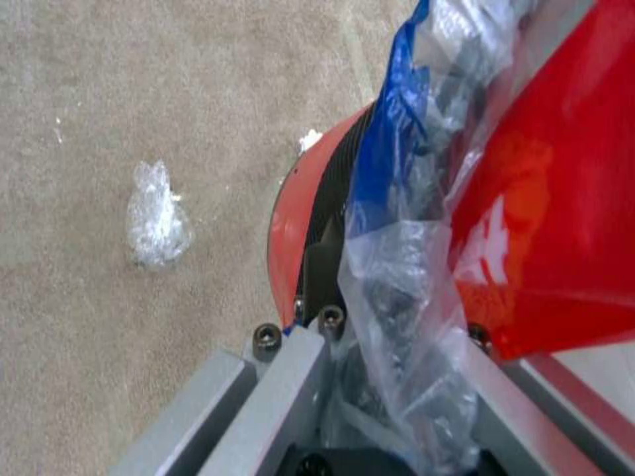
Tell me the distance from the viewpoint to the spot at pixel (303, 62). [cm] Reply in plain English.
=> The distance between the lens and the spot at pixel (303, 62) is 68.7 cm.
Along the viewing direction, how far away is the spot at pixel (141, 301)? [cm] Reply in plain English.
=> The range from the camera to the spot at pixel (141, 301) is 43.4 cm.
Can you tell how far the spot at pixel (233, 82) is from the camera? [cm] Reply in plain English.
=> The distance between the lens and the spot at pixel (233, 82) is 59.5 cm.
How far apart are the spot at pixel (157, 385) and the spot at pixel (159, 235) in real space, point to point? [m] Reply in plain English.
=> The segment joining the spot at pixel (157, 385) and the spot at pixel (159, 235) has a length of 0.147 m.
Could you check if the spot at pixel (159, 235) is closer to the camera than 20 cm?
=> nope
